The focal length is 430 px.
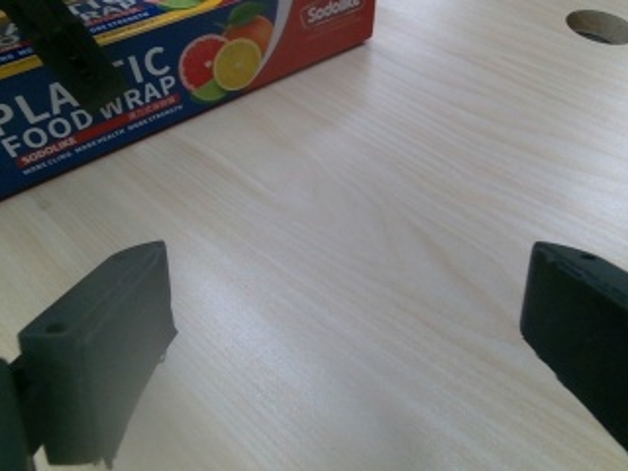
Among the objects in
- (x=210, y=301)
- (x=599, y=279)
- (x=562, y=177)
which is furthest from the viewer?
(x=562, y=177)

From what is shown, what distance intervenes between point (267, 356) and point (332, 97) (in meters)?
0.163

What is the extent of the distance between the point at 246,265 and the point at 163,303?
9.6cm

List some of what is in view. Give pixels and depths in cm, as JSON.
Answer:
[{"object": "box", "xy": [89, 108], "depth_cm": 19.3}]

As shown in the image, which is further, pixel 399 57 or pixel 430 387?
pixel 399 57

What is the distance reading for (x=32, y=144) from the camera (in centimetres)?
19.6

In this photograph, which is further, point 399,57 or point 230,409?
point 399,57

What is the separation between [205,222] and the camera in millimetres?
200

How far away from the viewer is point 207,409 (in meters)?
0.151

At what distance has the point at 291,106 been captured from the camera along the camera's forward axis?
251 millimetres

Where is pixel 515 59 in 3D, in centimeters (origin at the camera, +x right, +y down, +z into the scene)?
(13.5, -11.8, 28.8)

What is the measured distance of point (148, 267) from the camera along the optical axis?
8.3 cm

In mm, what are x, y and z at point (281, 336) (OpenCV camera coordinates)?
(-13, 40, 169)

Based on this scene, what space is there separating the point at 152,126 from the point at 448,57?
0.196 metres

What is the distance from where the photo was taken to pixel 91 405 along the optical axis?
63 mm

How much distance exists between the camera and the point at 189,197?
0.683ft

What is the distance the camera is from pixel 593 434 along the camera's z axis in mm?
152

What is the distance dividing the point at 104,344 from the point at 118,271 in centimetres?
1.7
